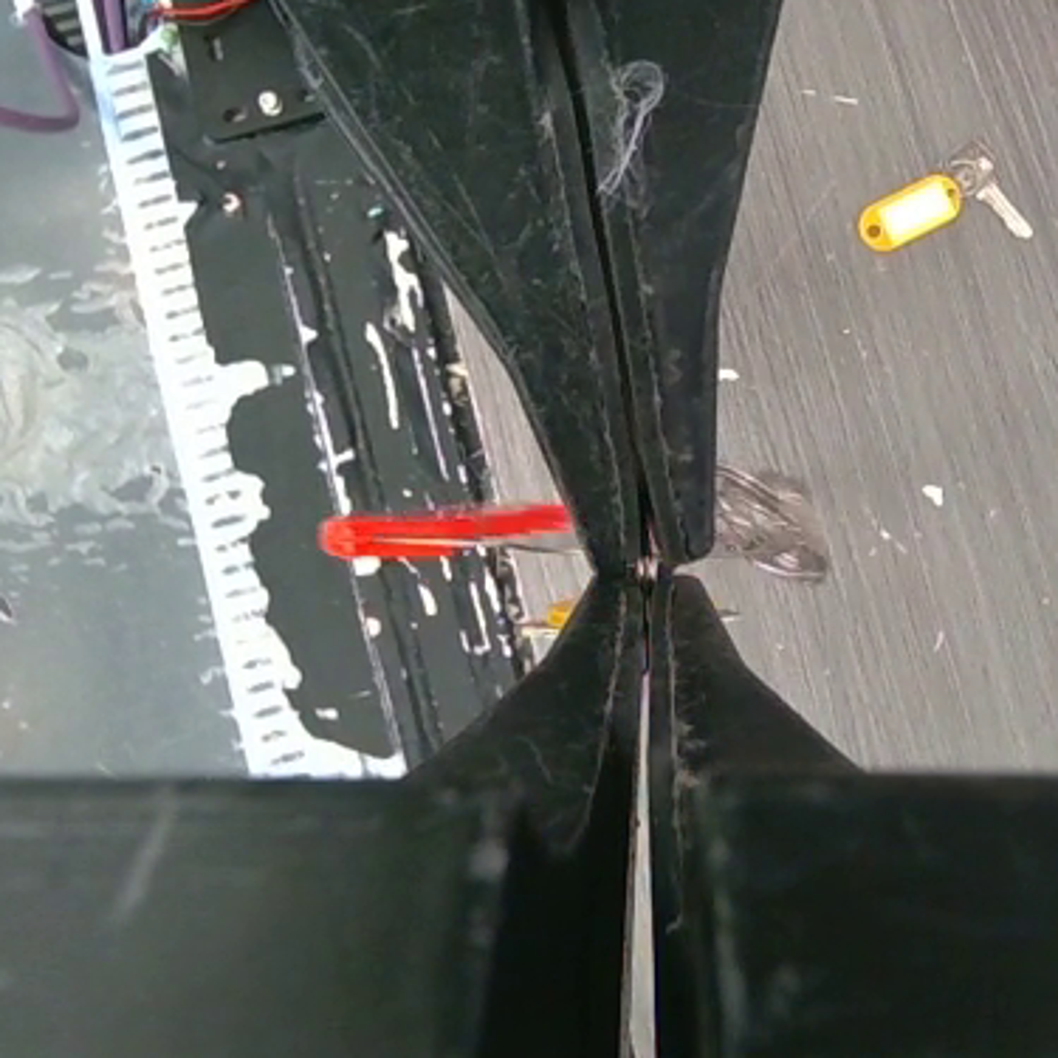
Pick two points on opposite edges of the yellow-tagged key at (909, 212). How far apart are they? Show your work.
True size ≈ 4.8 cm
Edge pixels: (861, 237), (957, 189)
Apparent size = sqrt((957 - 861)^2 + (237 - 189)^2) = 107 px
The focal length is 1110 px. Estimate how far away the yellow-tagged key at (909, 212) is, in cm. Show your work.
Distance = focal length * true size / apparent size = 1110 * 4.8 / 107 = 49.8 cm
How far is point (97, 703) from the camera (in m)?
0.499
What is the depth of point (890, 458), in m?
0.497
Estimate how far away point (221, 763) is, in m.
0.496
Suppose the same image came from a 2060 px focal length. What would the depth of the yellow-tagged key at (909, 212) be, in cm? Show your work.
Distance = focal length * true size / apparent size = 2060 * 4.8 / 107 = 92.4 cm
